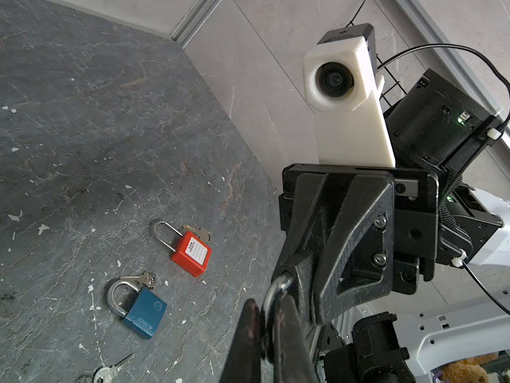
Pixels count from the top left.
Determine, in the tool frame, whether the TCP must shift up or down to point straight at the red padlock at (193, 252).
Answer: down
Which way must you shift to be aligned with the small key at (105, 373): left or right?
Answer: left
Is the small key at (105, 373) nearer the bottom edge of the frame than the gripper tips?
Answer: yes
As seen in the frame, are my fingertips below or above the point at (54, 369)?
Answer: above
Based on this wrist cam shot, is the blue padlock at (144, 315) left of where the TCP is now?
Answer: yes
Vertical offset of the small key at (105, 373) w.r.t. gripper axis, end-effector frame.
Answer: down: 18.4 centimeters
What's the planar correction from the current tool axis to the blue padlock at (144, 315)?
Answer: left: 12.9 centimeters and down: 17.5 centimeters
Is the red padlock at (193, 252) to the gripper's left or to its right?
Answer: left
